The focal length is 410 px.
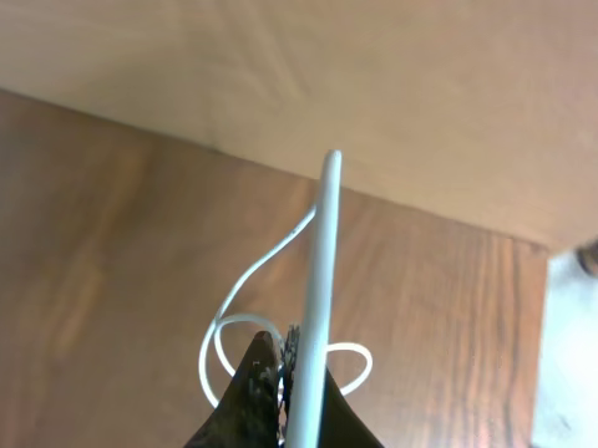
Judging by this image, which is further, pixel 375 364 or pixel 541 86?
pixel 375 364

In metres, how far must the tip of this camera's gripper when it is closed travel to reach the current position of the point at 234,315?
0.326

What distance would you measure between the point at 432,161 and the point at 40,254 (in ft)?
1.369

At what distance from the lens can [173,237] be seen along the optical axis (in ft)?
1.434

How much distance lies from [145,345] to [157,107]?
252 mm

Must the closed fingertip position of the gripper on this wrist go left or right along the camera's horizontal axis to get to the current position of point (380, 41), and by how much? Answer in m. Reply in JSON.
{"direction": "right", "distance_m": 0.060}

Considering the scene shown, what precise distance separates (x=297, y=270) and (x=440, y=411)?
0.626 ft

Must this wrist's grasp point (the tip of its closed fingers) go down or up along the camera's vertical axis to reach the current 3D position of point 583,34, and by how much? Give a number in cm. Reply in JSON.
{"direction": "up", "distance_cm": 13.8}

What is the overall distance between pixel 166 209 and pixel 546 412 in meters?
1.262

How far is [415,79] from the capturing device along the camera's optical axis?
0.956 feet

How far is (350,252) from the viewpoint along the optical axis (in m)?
0.441

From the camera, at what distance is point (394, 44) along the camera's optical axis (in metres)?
0.269

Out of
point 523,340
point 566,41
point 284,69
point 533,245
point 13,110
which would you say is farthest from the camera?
point 13,110

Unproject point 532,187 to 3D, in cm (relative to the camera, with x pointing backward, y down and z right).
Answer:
(-36.6, -3.2, 20.3)

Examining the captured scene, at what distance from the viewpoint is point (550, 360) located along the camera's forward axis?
1.248 m

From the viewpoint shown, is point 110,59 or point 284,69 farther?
point 110,59

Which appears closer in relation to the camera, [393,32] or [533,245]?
[393,32]

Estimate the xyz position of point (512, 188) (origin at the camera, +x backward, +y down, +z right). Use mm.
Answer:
(-376, -32, 191)

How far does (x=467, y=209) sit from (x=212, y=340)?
0.294 m

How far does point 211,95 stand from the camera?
382 millimetres

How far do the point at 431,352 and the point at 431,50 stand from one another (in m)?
0.283

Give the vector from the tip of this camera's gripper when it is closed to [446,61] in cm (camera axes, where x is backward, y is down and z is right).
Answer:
(-17.5, -14.1, 10.3)

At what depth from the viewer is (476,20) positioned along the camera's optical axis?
0.238 m

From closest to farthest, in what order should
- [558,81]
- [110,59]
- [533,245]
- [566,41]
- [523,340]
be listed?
1. [566,41]
2. [558,81]
3. [110,59]
4. [523,340]
5. [533,245]

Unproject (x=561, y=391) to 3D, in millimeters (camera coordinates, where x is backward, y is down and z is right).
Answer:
(-1217, 485, 755)

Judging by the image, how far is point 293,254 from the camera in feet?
1.433

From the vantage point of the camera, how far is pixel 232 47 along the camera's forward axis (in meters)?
0.315
